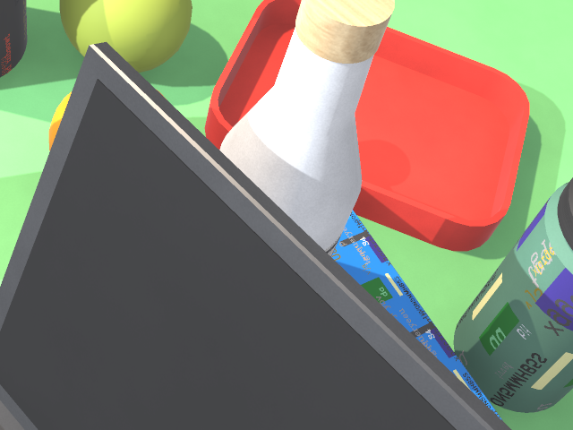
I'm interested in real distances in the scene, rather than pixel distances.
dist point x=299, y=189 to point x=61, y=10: 25.8cm
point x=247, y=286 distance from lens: 30.9cm
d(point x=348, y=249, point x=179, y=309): 16.3cm
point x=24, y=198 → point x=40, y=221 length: 14.4cm
